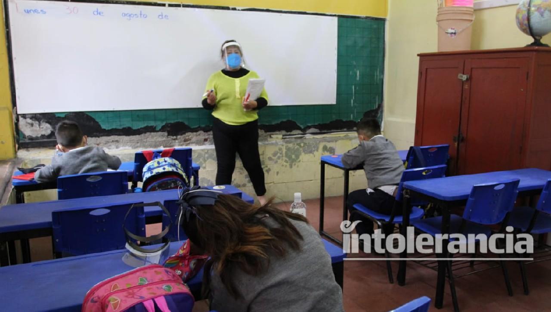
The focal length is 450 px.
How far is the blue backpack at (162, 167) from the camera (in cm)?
307.2
